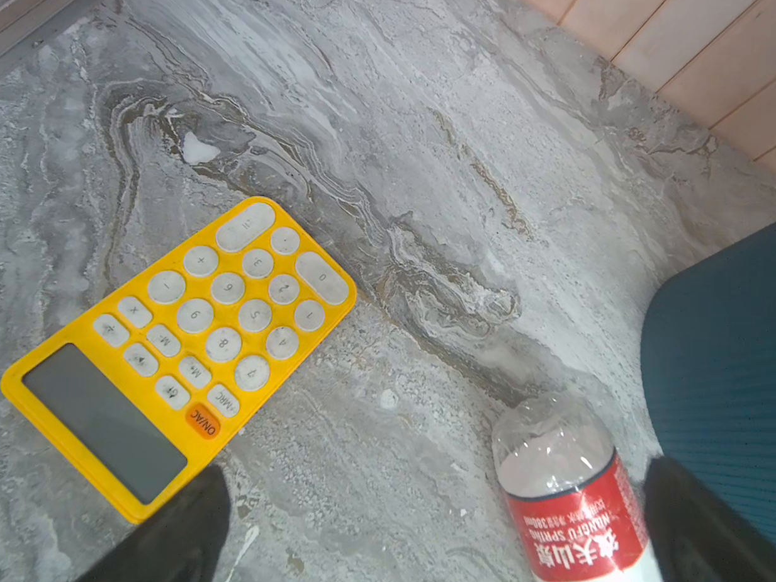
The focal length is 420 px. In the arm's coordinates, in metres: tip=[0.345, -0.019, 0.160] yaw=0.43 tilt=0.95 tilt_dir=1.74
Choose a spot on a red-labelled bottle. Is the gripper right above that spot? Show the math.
Red-labelled bottle: at (569, 513)
Spot straight below the gripper: (335, 472)
Offset right in the image ≈ 0.097 m
Offset up in the image ≈ -0.016 m
Image right, in the arm's axes = (cos(yaw), sin(yaw)) = (cos(0.43), sin(0.43)) = (0.909, 0.417)
Image up, in the arm's axes = (-sin(yaw), cos(yaw)) = (-0.417, 0.909)
Move = offset right × image right + offset up × image up = 0.097 × (0.909, 0.417) + (-0.016) × (-0.417, 0.909) = (0.095, 0.026) m
Target = tip + move = (0.345, -0.019) + (0.095, 0.026) = (0.440, 0.007) m
Length of the move = √(0.095² + 0.026²) = 0.098 m
Lined up (within 0.02 m)? 0.098 ≥ 0.02, so no
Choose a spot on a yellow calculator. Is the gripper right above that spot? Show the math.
Yellow calculator: at (177, 344)
Spot straight below the gripper: (335, 472)
Offset right in the image ≈ -0.083 m
Offset up in the image ≈ 0.052 m
Image right, in the arm's axes = (cos(yaw), sin(yaw)) = (cos(0.43), sin(0.43)) = (0.909, 0.417)
Image up, in the arm's axes = (-sin(yaw), cos(yaw)) = (-0.417, 0.909)
Move = offset right × image right + offset up × image up = -0.083 × (0.909, 0.417) + 0.052 × (-0.417, 0.909) = (-0.097, 0.013) m
Target = tip + move = (0.345, -0.019) + (-0.097, 0.013) = (0.248, -0.006) m
Length of the move = √((-0.097)² + 0.013²) = 0.098 m
Lined up (within 0.02 m)? 0.098 ≥ 0.02, so no
